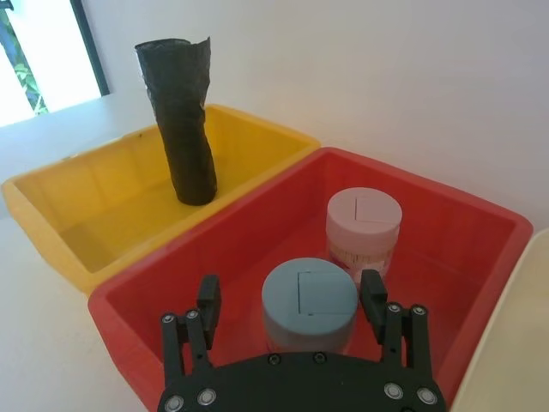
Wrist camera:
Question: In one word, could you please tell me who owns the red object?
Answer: Unknown

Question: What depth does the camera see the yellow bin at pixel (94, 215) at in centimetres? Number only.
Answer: 35.9

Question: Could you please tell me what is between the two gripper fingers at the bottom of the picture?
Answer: A jar with a blue-grey lid

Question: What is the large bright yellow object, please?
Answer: A plastic bin

